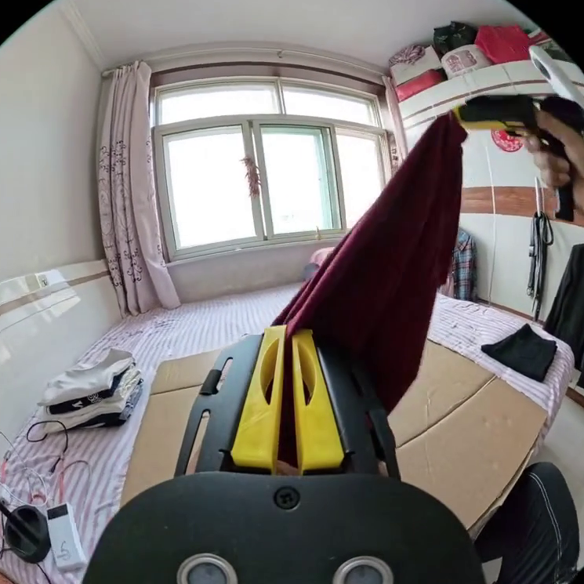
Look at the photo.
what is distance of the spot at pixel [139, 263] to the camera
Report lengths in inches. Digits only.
79.6
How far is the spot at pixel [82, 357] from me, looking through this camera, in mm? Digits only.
1110
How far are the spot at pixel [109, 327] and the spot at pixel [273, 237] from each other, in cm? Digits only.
224.2
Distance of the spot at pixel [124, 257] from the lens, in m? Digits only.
1.917
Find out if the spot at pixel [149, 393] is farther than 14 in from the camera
yes
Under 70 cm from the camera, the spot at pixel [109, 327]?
no
